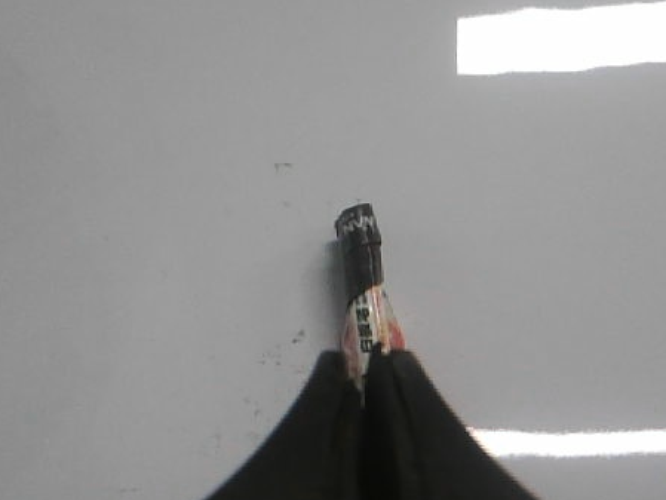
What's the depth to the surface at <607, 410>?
13.4 inches.
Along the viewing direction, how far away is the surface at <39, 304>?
14.8 inches.
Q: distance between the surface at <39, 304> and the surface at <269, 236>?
4.7 inches.
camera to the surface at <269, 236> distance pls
14.9 inches.
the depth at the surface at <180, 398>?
14.0 inches.
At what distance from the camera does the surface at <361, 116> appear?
15.5 inches.
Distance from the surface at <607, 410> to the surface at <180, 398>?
8.0 inches.
